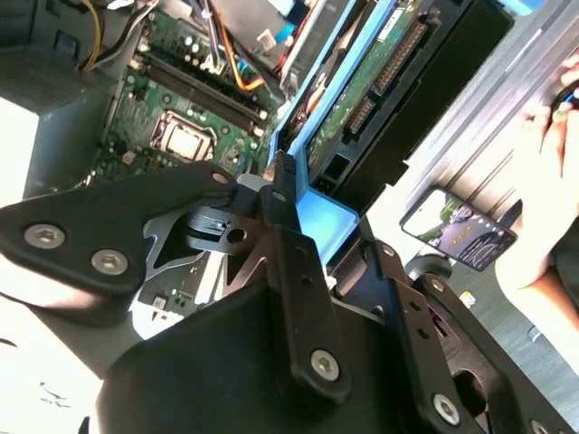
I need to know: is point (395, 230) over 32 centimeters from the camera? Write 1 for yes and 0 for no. 1
